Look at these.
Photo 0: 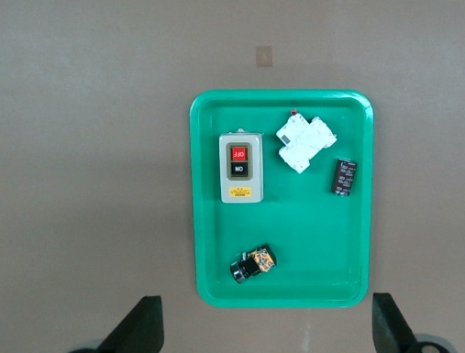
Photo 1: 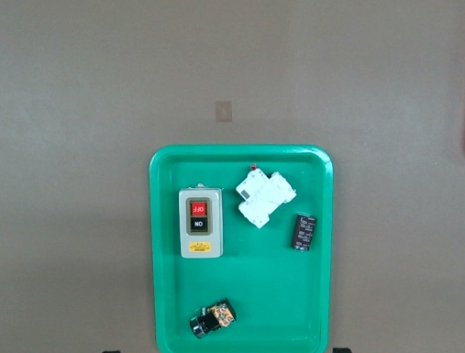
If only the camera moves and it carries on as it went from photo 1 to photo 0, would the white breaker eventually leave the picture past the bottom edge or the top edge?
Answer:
The top edge
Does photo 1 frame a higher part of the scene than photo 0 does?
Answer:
Yes
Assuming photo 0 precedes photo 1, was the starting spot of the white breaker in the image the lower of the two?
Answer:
No
